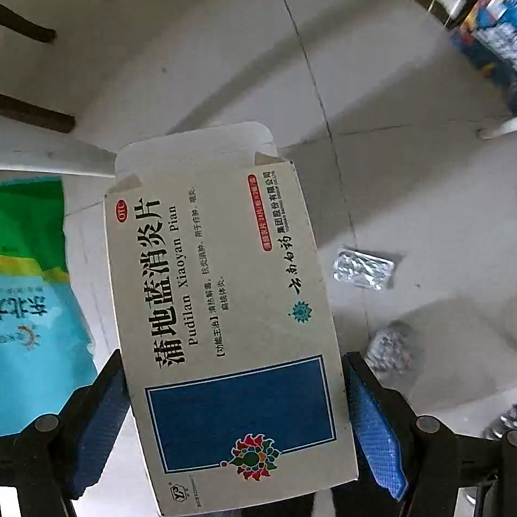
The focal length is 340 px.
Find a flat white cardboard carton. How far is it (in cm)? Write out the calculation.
Pixel: (228, 312)
Endpoints: (119, 339), (327, 298)
Apparent span = √((327 − 119)² + (339 − 298)²) = 212 px
Real span ≈ 7.2 cm
Distance = focal length × real span ÷ apparent span = 340 × 7.2 ÷ 212 = 11.5 cm
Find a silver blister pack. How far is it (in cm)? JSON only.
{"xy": [364, 269], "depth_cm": 61.7}
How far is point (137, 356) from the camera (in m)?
0.11
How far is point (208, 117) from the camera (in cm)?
65.4
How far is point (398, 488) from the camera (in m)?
0.06
